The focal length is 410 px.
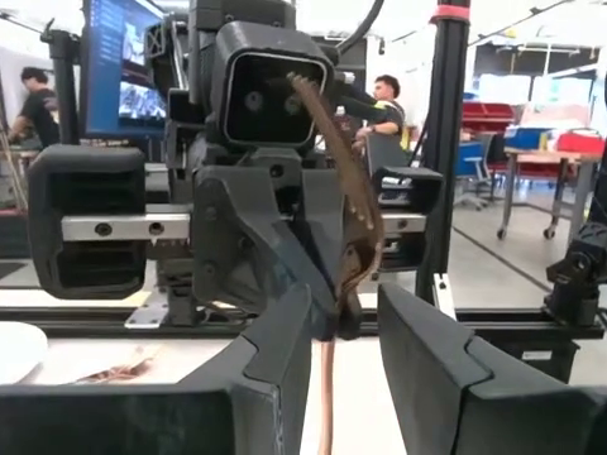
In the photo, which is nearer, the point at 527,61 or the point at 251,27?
the point at 251,27

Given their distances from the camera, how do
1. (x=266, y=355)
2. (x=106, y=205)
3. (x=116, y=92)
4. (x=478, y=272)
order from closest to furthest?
(x=266, y=355) → (x=106, y=205) → (x=116, y=92) → (x=478, y=272)

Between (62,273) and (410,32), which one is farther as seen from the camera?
(410,32)

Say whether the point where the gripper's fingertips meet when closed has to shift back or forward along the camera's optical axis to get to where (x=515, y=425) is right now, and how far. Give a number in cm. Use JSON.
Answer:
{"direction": "back", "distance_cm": 5.9}

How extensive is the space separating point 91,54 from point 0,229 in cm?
319.3

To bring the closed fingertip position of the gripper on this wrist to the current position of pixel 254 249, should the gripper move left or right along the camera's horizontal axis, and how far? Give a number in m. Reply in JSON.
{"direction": "left", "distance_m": 0.032}

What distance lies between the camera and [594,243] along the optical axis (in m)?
0.577

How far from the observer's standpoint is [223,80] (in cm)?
18.1

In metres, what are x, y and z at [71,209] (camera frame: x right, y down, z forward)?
(-0.094, -0.007, 0.168)

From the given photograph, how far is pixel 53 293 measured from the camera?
17.8 cm

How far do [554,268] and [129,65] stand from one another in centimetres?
120.9

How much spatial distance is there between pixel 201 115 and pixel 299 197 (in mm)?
107

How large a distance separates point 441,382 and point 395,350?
0.078 feet

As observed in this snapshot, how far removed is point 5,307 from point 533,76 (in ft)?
18.249

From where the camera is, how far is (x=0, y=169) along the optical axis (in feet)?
13.644

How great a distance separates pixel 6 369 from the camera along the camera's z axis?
0.486 meters

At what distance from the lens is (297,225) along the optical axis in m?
0.178

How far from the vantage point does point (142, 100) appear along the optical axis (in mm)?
1329

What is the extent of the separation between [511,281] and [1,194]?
188.25 inches

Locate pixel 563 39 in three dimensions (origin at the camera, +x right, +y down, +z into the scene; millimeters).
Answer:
(3007, -2171, 4627)

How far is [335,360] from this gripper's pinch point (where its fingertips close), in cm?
46.4

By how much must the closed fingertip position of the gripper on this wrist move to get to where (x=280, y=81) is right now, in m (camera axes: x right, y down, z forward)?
(-0.024, -0.086, 0.078)

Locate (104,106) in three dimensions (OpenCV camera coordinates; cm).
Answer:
(-54.4, -33.0, 113.3)

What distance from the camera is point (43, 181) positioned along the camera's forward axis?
0.160 metres

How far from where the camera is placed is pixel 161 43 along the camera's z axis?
46.0 cm

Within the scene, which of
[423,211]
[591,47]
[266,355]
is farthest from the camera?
[591,47]

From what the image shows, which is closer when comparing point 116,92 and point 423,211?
point 423,211
